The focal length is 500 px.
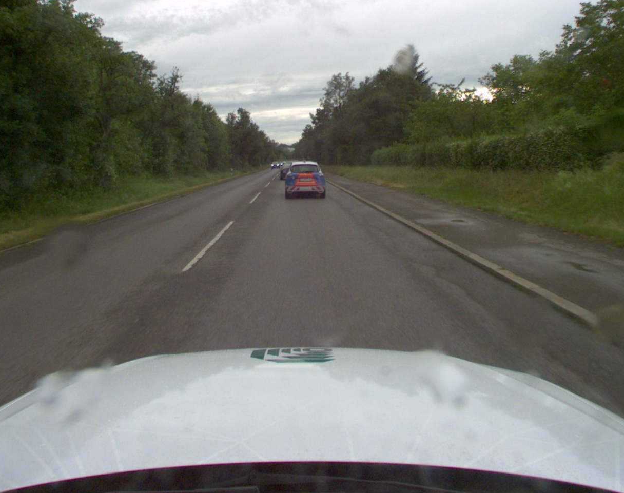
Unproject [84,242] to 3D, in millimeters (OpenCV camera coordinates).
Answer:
(-5006, -101, 10801)

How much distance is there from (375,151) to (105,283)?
139 feet

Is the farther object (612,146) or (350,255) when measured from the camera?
(612,146)

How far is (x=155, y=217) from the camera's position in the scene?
15.2m

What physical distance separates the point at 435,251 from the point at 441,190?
13.0 metres

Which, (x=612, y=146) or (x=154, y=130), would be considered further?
(x=154, y=130)

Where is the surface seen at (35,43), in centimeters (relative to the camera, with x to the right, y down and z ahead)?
(-860, -615, 1417)

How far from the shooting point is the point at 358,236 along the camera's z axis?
402 inches

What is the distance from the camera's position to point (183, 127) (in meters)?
43.9

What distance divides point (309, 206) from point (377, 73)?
135 feet

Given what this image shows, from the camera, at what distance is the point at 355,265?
24.6ft

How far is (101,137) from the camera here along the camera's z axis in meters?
24.7

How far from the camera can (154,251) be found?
9003 millimetres

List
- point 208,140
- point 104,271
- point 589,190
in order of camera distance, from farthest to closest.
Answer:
point 208,140 → point 589,190 → point 104,271

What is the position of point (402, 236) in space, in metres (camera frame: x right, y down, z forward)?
(1.80, -0.23, 10.25)

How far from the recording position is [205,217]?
14.4 m

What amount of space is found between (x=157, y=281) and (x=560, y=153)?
15.4 metres

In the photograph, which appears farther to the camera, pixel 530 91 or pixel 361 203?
pixel 530 91

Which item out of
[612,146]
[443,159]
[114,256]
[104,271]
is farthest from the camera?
[443,159]

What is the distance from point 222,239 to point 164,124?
2903cm

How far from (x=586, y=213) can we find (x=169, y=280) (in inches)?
390

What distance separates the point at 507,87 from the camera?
3479 cm

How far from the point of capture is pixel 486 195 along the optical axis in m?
17.9
